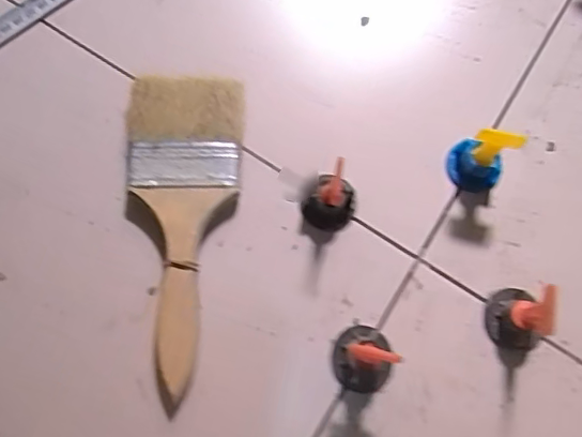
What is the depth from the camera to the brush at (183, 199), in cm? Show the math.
Opposite edges: (171, 76), (171, 414)
Physical size across the view ≈ 19.7 cm
Size in pixels = 414 - 76 = 338 px
Focal length ≈ 600 px
Distance from the camera = focal length × physical size / size in pixels = 600 × 19.7 / 338 = 35.0 cm
